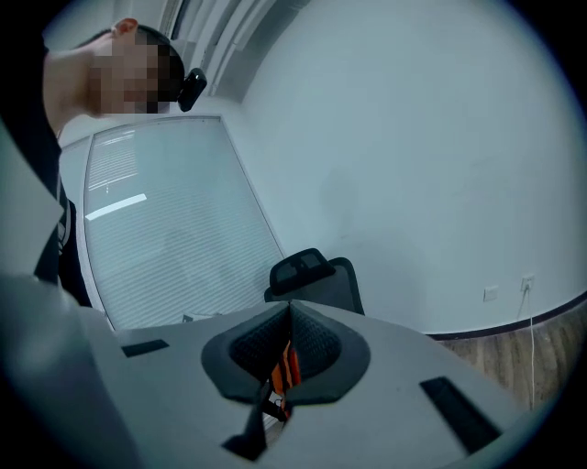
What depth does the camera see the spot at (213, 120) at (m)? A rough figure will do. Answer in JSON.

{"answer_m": 0.93}

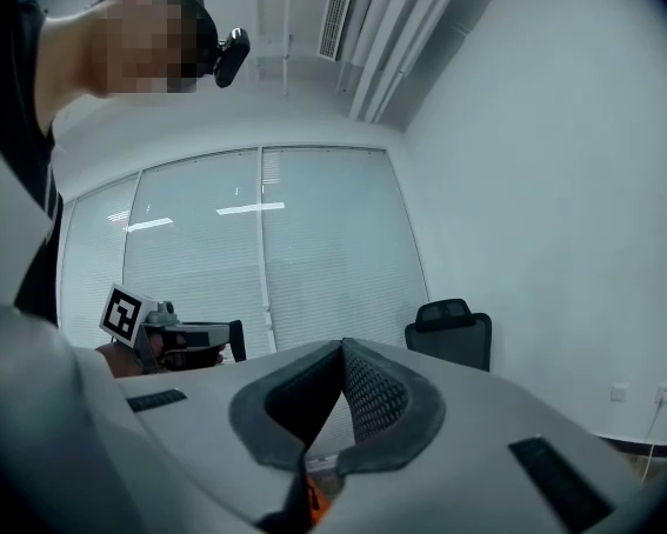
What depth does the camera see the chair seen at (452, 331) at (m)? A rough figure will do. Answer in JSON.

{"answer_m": 0.90}

